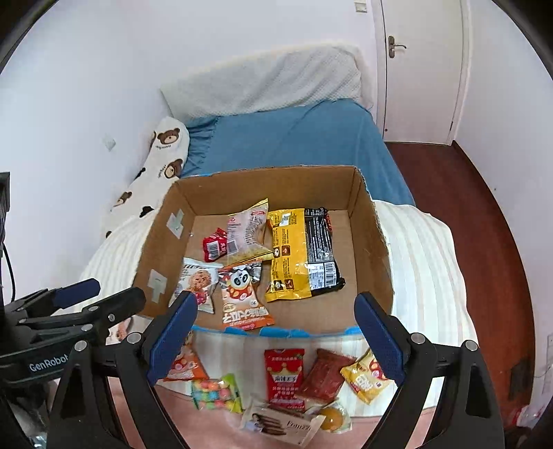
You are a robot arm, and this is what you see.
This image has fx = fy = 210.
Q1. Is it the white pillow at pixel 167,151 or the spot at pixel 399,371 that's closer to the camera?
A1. the spot at pixel 399,371

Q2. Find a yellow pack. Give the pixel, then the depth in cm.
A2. 287,256, 35.7 cm

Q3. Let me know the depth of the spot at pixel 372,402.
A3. about 23.0 cm

